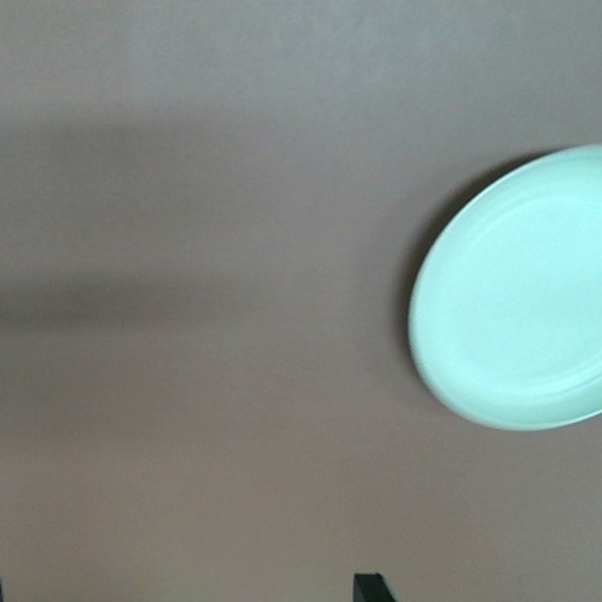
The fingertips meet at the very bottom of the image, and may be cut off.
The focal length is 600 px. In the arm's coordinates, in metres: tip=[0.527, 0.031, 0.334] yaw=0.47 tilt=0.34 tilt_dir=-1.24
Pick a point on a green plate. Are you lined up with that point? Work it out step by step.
Green plate: at (559, 291)
Spot straight below the gripper: (219, 259)
Offset right in the picture ≈ 0.269 m
Offset up in the picture ≈ -0.023 m
Picture right, in the arm's axes = (cos(yaw), sin(yaw)) = (cos(0.47), sin(0.47)) = (0.892, 0.453)
Picture up, in the arm's axes = (-sin(yaw), cos(yaw)) = (-0.453, 0.892)
Move = offset right × picture right + offset up × picture up = 0.269 × (0.892, 0.453) + (-0.023) × (-0.453, 0.892) = (0.250, 0.101) m
Target = tip + move = (0.527, 0.031) + (0.250, 0.101) = (0.777, 0.132) m
Distance to move = √(0.250² + 0.101²) = 0.270 m
Lined up (within 0.02 m)? 0.270 ≥ 0.02, so no
